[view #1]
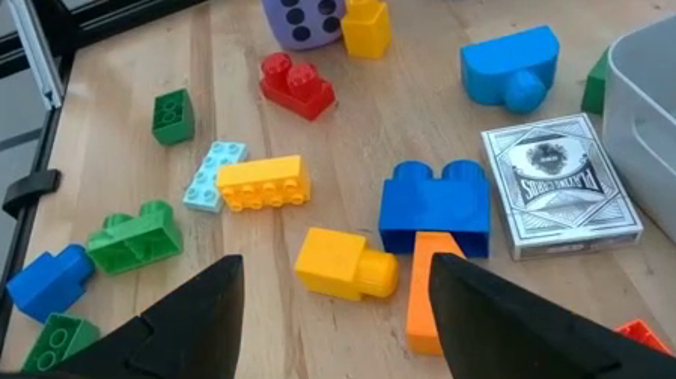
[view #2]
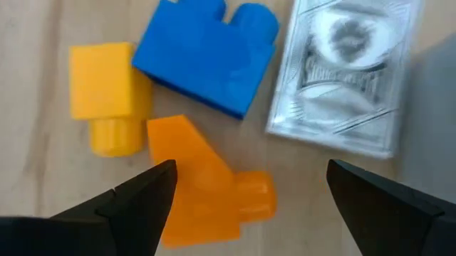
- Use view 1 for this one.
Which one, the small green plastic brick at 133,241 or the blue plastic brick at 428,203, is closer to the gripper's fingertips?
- the blue plastic brick
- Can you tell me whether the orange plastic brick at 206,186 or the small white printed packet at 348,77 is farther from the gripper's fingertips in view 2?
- the small white printed packet
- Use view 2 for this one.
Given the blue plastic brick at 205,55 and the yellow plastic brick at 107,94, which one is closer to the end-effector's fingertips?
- the blue plastic brick
